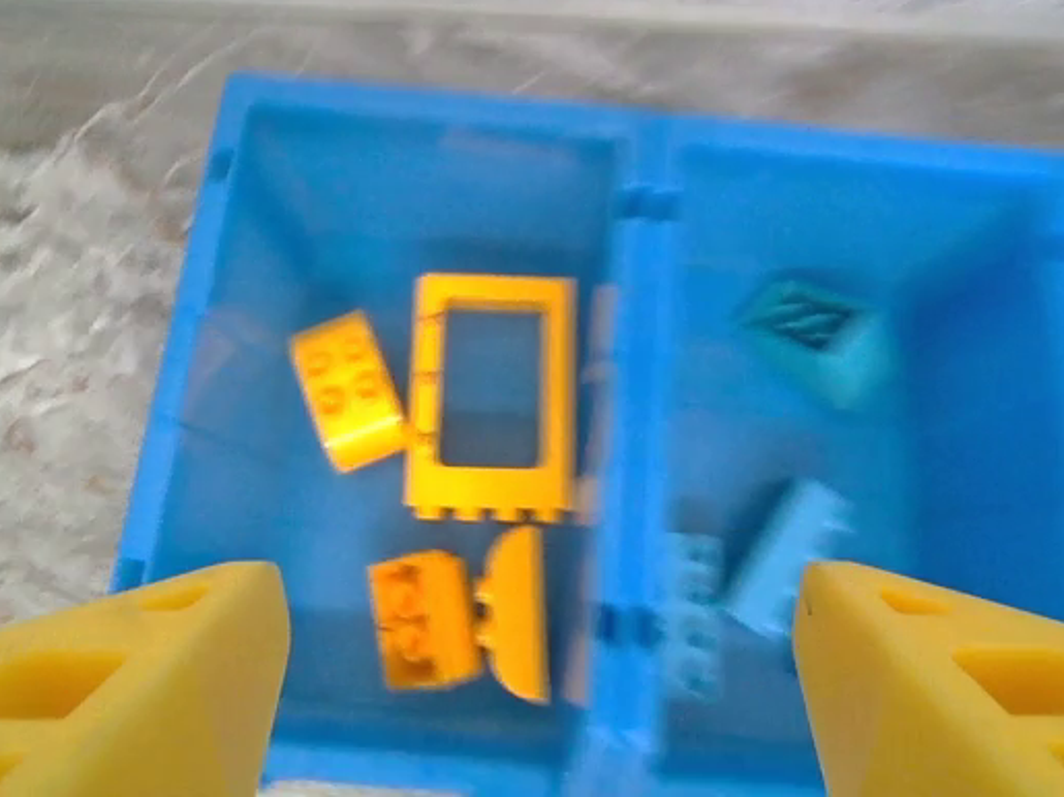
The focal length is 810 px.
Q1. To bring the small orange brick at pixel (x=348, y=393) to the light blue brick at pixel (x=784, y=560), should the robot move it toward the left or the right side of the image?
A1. right

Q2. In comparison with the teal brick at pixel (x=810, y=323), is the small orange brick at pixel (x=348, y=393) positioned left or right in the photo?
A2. left

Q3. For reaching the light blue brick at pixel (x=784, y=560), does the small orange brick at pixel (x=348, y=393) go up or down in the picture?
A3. down

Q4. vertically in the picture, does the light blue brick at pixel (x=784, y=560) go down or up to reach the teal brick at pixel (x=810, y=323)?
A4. up

